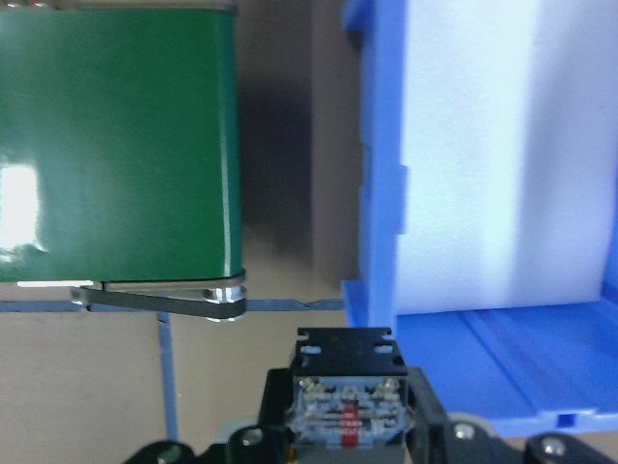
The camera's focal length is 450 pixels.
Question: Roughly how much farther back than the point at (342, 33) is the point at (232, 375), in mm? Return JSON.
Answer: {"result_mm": 66}

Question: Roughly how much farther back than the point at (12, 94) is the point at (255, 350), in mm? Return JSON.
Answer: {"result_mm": 120}

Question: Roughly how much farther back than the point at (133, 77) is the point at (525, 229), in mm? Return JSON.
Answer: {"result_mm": 95}

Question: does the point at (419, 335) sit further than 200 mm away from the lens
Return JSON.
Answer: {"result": true}

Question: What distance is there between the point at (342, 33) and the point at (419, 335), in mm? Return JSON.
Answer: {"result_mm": 211}

